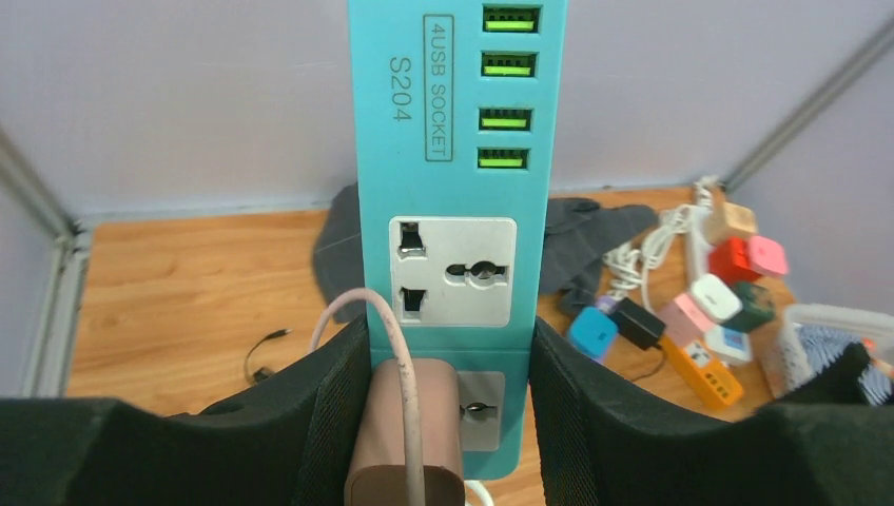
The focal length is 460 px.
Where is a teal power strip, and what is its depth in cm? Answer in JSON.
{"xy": [458, 60], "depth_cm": 10.1}
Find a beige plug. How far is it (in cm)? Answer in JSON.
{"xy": [731, 221], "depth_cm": 76.6}
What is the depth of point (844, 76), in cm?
75.1
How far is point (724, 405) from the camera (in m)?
0.641
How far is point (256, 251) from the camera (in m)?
0.642
